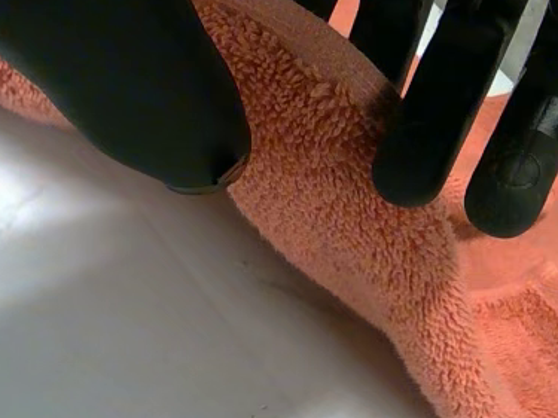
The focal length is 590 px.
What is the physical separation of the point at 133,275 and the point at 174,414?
1.72 inches

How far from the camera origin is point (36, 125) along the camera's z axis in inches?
7.70

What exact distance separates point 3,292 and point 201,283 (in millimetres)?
58

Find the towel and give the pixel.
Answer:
[508, 360]

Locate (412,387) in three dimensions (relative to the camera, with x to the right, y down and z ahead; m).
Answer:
(0.049, 0.065, 0.208)

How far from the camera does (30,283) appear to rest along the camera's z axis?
158mm

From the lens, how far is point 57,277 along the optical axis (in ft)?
0.54

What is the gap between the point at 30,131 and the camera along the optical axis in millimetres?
193

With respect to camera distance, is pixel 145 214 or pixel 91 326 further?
pixel 145 214

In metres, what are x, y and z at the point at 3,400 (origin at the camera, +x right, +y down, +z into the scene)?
(-0.062, 0.043, 0.135)

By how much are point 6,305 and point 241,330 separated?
68 millimetres

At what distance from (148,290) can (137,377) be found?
29mm

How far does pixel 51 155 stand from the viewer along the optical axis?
0.19 metres

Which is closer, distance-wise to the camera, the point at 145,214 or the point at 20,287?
the point at 20,287

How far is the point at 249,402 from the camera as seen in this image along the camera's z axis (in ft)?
0.56

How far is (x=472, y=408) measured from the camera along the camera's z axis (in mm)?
177

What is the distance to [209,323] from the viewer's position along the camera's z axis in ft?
0.59
